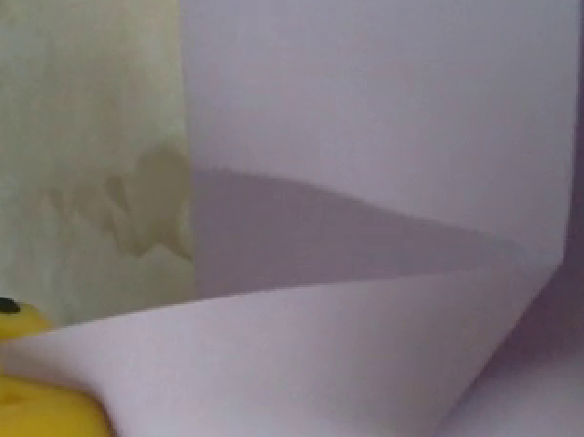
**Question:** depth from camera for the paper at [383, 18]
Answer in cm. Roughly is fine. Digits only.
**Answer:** 13

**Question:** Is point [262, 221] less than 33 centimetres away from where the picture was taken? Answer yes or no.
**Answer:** Yes.

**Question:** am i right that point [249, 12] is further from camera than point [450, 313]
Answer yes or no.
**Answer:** Yes.

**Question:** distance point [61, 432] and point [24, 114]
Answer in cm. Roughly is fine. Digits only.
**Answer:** 14

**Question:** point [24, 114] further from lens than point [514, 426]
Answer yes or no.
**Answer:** Yes.

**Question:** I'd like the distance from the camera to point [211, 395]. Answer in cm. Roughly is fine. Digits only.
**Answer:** 12

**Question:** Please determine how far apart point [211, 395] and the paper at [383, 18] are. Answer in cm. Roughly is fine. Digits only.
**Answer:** 7

